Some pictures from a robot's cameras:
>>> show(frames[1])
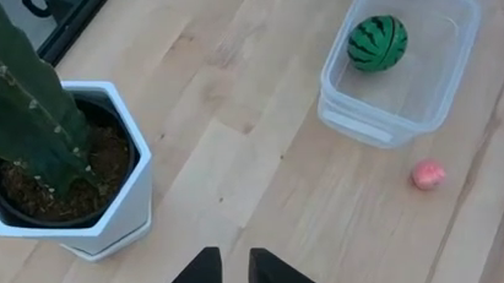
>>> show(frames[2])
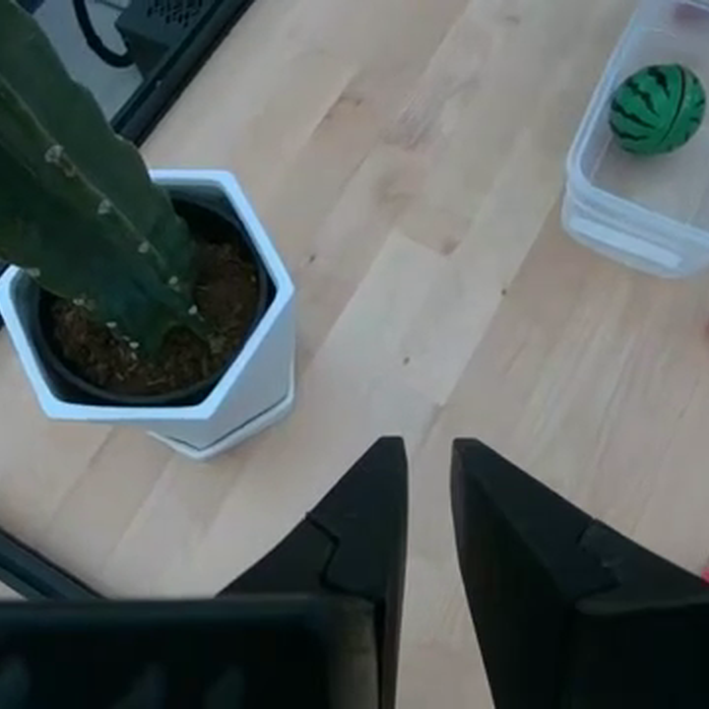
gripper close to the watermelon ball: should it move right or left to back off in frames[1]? Left
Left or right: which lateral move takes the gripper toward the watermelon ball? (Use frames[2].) Right
